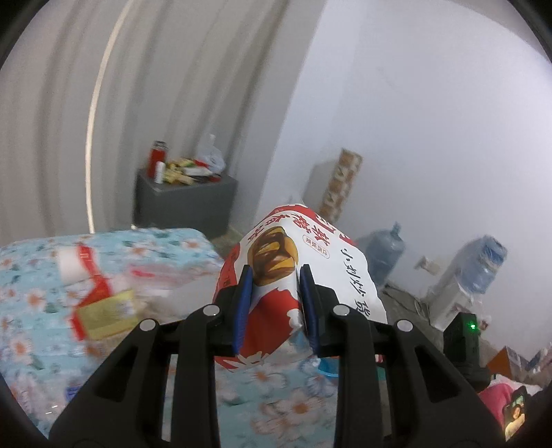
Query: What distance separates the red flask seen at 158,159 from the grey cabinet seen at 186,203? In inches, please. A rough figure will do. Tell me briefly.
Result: 11 inches or so.
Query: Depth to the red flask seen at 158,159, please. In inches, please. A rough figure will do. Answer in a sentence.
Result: It's about 37 inches away.
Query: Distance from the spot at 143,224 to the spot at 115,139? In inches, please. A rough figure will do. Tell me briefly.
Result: ~19 inches
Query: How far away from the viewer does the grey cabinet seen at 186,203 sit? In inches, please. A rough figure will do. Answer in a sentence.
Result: The depth is 41 inches.
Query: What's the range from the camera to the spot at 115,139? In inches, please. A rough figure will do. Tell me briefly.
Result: 29 inches or so.
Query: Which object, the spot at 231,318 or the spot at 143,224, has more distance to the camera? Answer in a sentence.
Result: The farther one is the spot at 143,224.
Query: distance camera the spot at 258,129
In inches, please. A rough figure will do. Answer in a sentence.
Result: I'd estimate 52 inches.
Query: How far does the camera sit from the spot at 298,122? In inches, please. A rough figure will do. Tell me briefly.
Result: Estimated at 51 inches.
